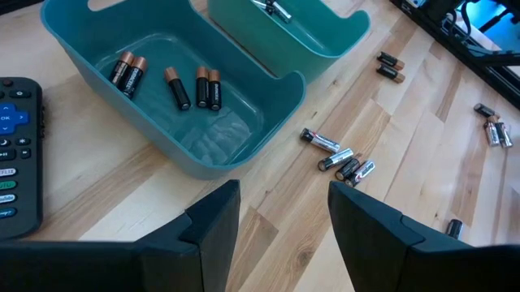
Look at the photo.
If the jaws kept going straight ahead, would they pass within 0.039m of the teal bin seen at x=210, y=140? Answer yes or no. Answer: no
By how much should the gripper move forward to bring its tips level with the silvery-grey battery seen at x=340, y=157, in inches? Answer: Looks like 7.9in.
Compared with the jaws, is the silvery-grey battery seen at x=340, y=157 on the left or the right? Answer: Confirmed: right.
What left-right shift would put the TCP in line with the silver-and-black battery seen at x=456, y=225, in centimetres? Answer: My estimate is 24.4cm to the right.
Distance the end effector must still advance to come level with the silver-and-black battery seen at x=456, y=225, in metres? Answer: Something like 0.191m.
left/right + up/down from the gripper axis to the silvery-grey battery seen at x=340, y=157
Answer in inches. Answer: It's 3.3in to the right and 2.5in down in the gripper's frame.
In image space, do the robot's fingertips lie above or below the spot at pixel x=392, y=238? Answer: The robot's fingertips appear above the spot at pixel x=392, y=238 in the photo.
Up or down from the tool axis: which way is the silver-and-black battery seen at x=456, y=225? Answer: It's down in the gripper's frame.
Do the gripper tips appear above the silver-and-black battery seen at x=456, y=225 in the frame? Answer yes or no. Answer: Yes.
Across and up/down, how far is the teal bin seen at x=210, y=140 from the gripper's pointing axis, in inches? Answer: In the gripper frame, pointing the fingers straight at the teal bin seen at x=210, y=140 calls for a shift of 2.6in to the left and 1.3in down.
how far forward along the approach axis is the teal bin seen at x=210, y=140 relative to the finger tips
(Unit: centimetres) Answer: 17.1cm or so.
